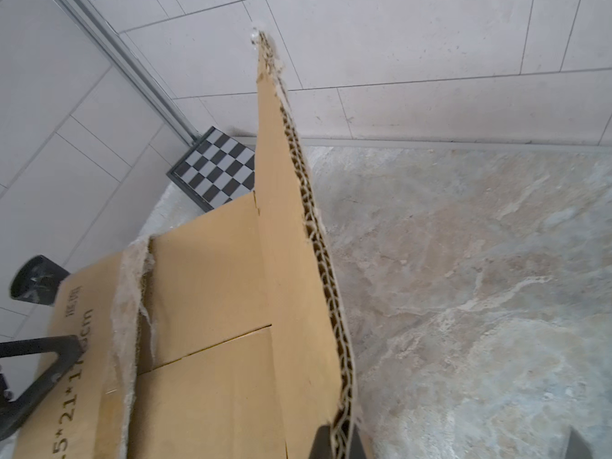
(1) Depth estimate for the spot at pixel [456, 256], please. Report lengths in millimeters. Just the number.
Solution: 342
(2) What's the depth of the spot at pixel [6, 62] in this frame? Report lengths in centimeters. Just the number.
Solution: 52.4
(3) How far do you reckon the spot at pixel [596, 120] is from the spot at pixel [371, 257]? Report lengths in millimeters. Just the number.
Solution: 299
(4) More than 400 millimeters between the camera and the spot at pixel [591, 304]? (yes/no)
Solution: No
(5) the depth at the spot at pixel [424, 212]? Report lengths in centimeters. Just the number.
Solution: 39.0
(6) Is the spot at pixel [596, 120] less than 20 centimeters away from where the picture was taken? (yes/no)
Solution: No
